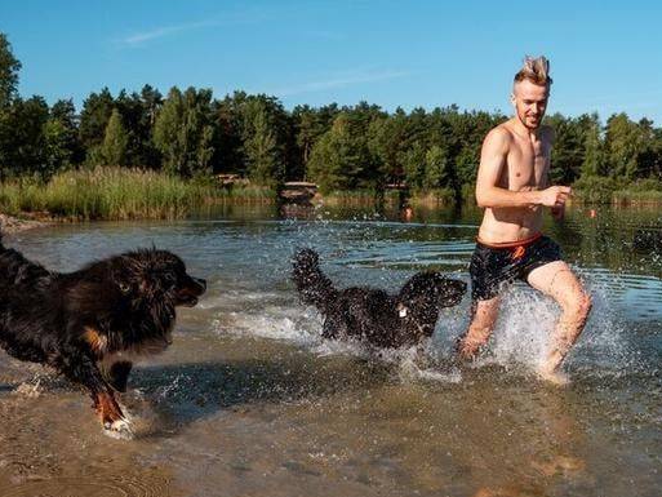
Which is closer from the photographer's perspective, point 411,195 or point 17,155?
point 17,155

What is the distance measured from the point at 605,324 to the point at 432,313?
2.70m

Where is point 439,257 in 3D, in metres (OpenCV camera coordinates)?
(2.44, 0.20, 15.03)

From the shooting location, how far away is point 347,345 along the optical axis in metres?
6.61

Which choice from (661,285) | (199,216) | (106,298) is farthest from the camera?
(199,216)

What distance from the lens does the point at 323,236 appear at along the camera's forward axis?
70.6 ft

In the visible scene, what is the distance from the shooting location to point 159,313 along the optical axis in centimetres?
444

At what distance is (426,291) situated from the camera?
5956 millimetres

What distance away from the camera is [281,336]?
23.8 feet

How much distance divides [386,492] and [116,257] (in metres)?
2.29

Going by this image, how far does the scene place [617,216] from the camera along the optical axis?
38688 millimetres

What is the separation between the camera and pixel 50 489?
343 cm

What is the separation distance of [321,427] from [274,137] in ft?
255

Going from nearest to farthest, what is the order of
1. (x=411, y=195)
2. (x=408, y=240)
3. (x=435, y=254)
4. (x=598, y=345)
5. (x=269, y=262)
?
1. (x=598, y=345)
2. (x=269, y=262)
3. (x=435, y=254)
4. (x=408, y=240)
5. (x=411, y=195)

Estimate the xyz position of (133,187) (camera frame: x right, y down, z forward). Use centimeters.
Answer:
(-797, -246, 2797)

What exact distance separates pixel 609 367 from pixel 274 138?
75553 millimetres

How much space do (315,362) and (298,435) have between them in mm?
2025

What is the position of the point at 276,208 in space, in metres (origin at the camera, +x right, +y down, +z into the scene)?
(-3.61, -2.69, 45.67)

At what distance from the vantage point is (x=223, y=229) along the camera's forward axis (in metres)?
22.3

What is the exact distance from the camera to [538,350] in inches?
243

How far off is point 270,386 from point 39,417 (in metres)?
1.67

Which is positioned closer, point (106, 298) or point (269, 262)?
point (106, 298)

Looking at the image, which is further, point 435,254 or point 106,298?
point 435,254
